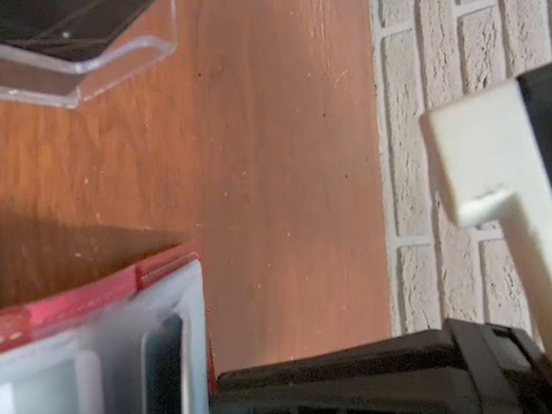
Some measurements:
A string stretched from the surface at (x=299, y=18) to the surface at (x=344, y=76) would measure 5.6 in.
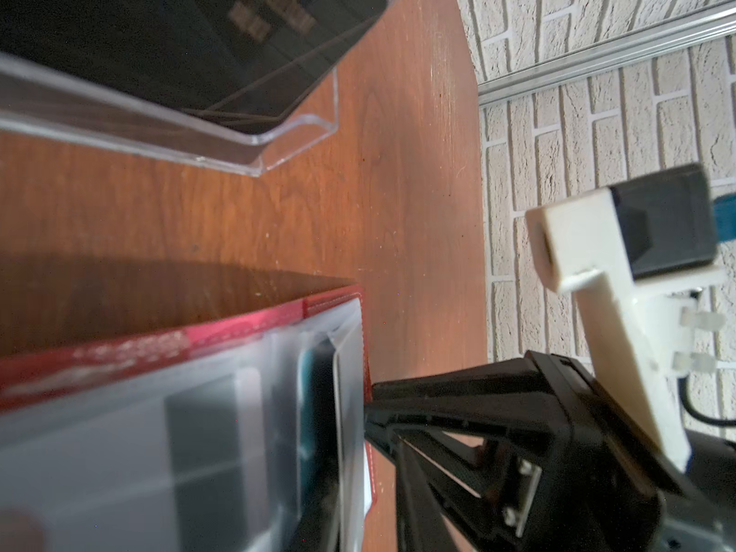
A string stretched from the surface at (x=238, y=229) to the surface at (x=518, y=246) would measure 24.7 in.
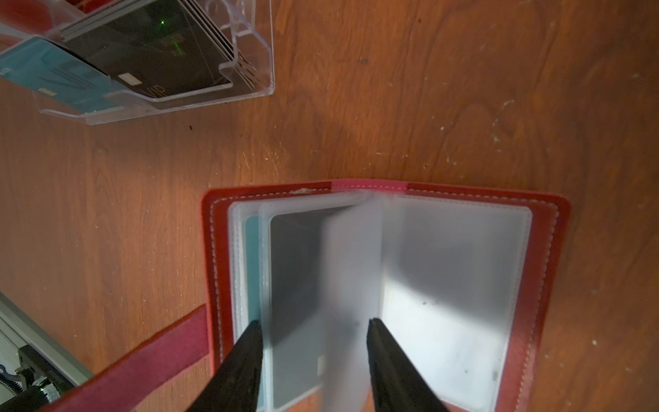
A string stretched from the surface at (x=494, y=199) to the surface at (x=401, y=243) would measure 1.7 in.
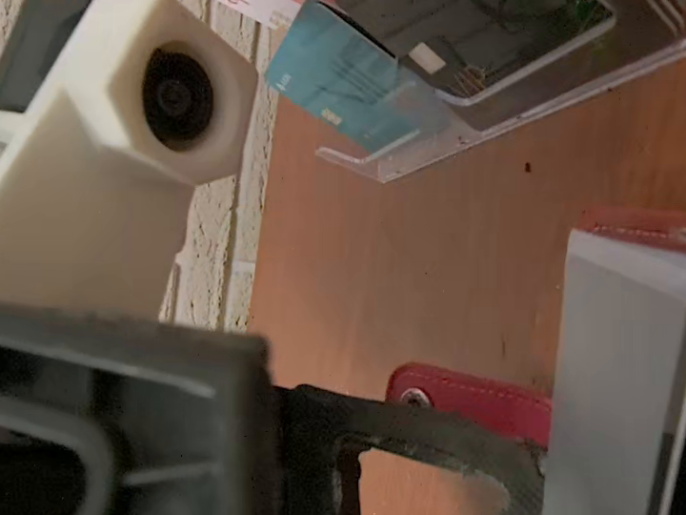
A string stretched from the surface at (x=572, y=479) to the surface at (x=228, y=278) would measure 24.8 in.
